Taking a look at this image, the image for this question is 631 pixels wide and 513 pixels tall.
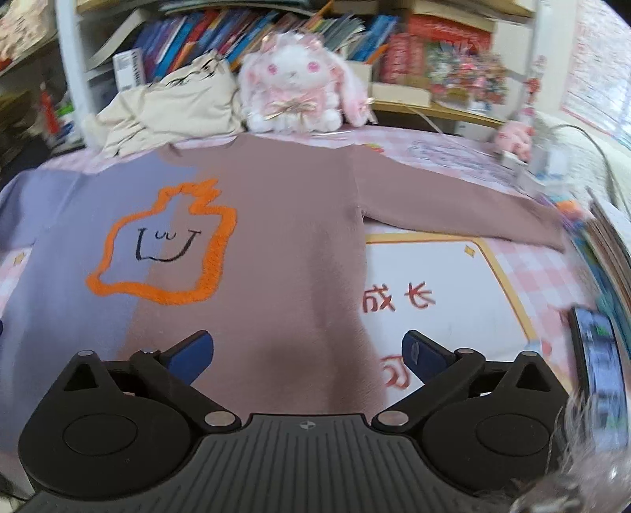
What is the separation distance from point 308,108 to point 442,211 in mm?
264

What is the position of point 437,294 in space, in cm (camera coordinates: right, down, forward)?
(11.1, 2.6, 22.8)

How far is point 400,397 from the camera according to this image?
0.556 feet

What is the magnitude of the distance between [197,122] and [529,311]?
0.533 m

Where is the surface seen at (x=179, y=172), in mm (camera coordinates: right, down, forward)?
(-164, -118, 348)

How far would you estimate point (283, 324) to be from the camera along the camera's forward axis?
0.658ft

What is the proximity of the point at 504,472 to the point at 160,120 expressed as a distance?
0.575 metres

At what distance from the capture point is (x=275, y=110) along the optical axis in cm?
42.2

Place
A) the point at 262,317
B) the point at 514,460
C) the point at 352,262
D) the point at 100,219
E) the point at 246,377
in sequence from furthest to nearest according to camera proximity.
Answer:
the point at 100,219, the point at 352,262, the point at 262,317, the point at 246,377, the point at 514,460

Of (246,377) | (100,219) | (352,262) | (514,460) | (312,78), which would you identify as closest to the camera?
(514,460)

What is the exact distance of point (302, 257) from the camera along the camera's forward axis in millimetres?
245

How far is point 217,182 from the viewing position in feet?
1.074

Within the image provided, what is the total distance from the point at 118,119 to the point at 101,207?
0.260 metres

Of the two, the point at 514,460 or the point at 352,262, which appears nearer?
the point at 514,460

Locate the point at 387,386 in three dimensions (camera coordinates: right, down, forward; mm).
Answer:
(54, 81, 176)

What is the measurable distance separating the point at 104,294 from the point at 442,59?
66.4 centimetres

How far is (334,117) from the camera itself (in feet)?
1.420

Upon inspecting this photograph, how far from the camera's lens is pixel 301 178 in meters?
0.329

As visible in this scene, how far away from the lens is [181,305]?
0.209 m

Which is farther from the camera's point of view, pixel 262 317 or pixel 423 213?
pixel 423 213

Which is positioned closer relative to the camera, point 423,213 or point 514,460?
point 514,460

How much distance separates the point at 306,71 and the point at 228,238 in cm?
29.4

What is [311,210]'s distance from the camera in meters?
0.288
